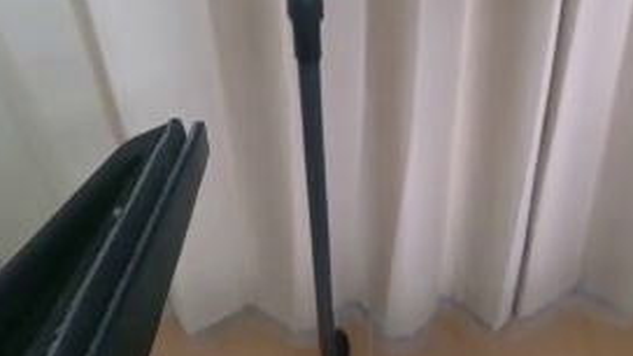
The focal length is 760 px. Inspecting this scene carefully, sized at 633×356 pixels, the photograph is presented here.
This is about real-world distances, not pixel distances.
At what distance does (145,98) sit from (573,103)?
0.619m

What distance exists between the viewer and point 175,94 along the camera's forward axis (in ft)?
3.786

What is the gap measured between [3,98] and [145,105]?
0.774 feet

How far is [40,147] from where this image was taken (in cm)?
128.7

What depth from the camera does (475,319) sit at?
1.434 meters

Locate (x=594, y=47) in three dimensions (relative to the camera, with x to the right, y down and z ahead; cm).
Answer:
(37.8, -17.9, 100.0)

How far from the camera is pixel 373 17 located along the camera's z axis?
39.73 inches

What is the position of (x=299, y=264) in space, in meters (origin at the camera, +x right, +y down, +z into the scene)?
(-0.027, 0.146, 1.333)

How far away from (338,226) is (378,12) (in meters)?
0.418

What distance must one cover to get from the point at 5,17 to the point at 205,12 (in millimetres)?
276

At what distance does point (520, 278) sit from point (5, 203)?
35.51 inches

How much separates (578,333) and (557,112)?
54.4 cm

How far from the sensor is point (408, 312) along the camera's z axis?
1.373 meters

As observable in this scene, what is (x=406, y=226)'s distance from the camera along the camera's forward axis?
1224 millimetres

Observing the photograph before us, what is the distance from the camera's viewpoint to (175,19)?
106.8 centimetres

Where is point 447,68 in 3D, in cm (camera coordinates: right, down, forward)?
(18.5, -15.5, 105.9)

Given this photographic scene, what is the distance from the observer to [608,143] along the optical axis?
1.163 m

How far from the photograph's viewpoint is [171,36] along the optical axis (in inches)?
42.76
